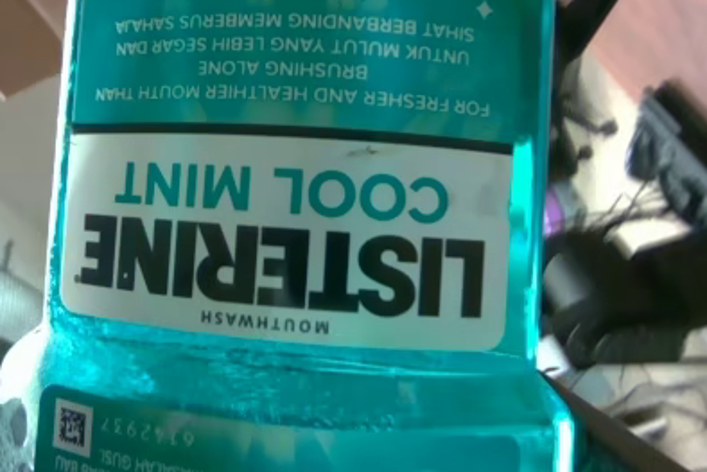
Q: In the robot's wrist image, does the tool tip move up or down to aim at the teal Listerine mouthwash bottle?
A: Up.
